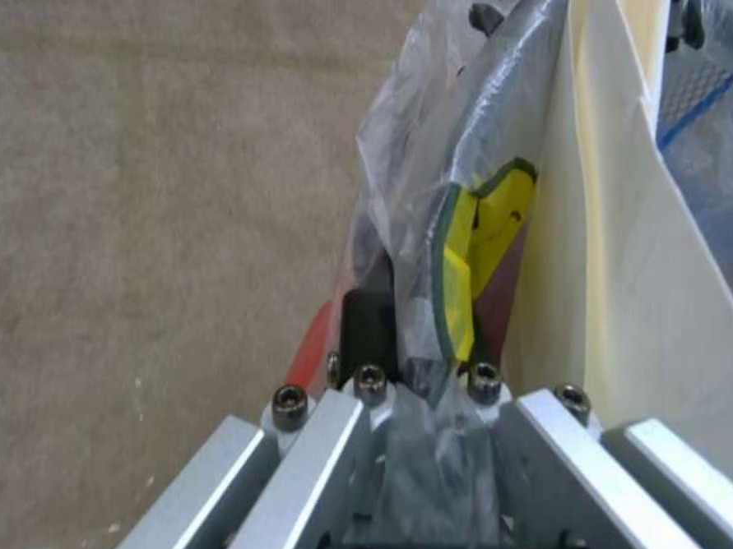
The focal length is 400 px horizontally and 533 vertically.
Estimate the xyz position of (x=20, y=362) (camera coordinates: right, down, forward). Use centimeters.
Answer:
(-37.7, 7.3, 43.2)

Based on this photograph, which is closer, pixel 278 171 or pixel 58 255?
pixel 58 255

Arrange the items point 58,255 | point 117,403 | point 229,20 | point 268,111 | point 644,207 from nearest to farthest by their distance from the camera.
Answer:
point 644,207
point 117,403
point 58,255
point 268,111
point 229,20

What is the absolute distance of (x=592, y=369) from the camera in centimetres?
13.0

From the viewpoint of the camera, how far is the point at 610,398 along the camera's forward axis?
0.13 meters

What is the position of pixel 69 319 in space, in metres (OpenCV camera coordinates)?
(-0.350, 0.040, 0.467)

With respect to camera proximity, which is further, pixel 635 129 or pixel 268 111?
pixel 268 111

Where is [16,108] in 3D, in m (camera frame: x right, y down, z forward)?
(-0.519, -0.185, 0.590)

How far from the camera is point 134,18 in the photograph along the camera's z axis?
2.490 feet

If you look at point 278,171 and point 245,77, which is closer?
point 278,171

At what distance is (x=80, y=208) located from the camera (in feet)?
1.78

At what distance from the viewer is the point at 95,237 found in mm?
526

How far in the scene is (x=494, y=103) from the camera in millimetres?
125

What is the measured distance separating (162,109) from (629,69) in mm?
699

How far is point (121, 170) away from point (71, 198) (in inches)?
2.79

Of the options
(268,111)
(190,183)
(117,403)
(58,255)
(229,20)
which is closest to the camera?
(117,403)

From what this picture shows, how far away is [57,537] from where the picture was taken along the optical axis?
370 millimetres

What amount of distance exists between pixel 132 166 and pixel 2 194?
154 mm

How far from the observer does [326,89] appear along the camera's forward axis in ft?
2.59

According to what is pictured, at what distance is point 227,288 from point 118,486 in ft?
0.70

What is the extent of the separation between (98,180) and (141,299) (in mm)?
175

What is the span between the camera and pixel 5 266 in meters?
0.48
